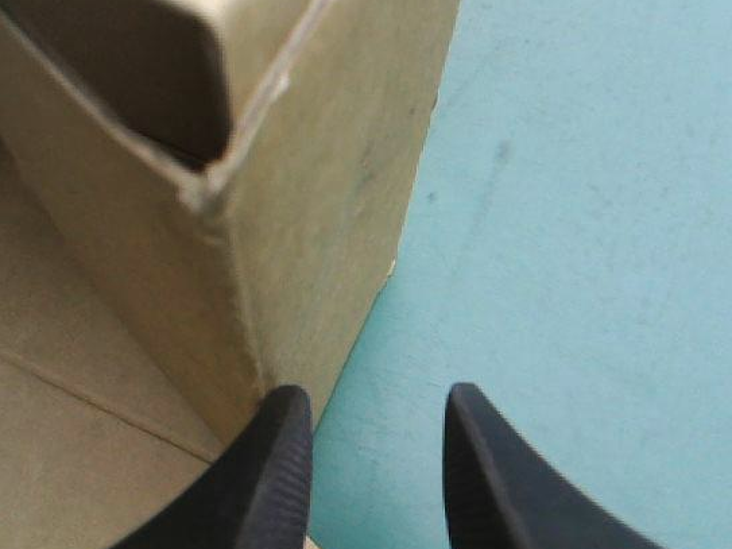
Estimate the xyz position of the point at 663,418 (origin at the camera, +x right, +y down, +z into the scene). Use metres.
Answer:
(0.107, 0.052, 0.243)

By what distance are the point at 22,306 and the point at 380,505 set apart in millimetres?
146

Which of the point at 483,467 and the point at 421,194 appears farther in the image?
the point at 421,194

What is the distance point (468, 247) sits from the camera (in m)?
0.261

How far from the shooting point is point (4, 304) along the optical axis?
0.242 metres

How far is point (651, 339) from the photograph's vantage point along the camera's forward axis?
25.3 centimetres

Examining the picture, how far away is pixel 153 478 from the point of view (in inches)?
8.84

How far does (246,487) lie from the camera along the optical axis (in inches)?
3.33

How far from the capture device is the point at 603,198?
27.2 cm

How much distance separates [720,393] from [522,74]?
151 millimetres

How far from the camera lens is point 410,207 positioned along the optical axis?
0.266 meters

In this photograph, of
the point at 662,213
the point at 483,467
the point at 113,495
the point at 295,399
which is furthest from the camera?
the point at 662,213

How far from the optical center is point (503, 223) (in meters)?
0.266

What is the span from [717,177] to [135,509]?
0.257 metres

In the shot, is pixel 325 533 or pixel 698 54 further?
pixel 698 54

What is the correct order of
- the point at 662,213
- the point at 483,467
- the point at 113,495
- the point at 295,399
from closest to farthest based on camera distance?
the point at 483,467, the point at 295,399, the point at 113,495, the point at 662,213

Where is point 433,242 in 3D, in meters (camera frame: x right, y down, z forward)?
(0.026, -0.013, 0.261)

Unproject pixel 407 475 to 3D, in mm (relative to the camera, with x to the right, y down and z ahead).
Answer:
(14, 69, 230)

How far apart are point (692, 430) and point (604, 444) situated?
33 millimetres

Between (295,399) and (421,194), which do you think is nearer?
(295,399)

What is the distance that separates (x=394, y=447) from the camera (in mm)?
233

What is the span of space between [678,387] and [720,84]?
0.141 metres

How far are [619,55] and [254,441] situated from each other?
0.268 metres
